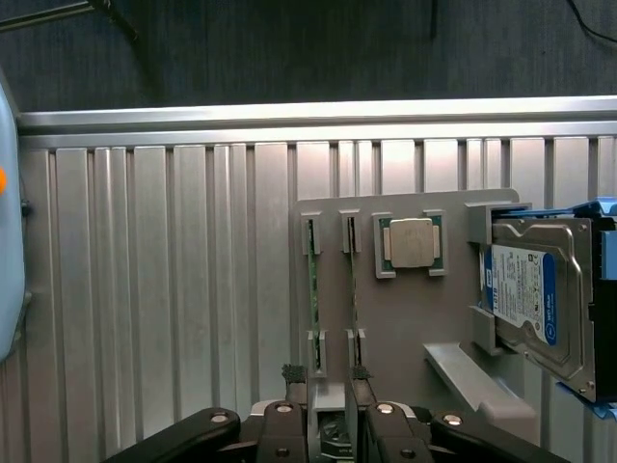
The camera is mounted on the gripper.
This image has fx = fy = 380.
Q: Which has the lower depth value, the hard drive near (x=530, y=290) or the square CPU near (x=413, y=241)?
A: It's the hard drive.
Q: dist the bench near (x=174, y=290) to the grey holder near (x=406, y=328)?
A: It comes to 22.7 centimeters.
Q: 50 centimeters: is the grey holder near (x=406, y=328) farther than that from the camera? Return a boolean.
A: false
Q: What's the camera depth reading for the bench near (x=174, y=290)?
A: 37.2 centimeters.
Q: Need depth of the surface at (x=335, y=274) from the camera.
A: 35.5 centimeters or so.
